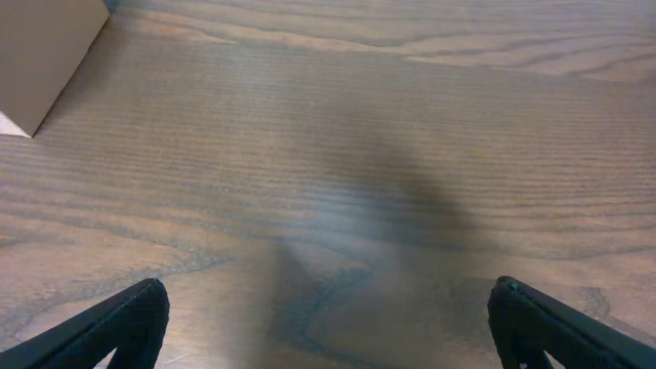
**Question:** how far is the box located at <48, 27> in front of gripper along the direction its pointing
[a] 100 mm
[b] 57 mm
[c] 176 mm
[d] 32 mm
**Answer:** c

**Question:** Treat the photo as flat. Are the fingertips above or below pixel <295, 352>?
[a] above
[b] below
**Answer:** a

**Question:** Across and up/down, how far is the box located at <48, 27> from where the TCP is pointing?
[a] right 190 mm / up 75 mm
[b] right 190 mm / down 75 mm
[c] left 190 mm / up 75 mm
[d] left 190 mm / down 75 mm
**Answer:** c

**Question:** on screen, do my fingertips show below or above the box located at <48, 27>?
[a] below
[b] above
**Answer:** a

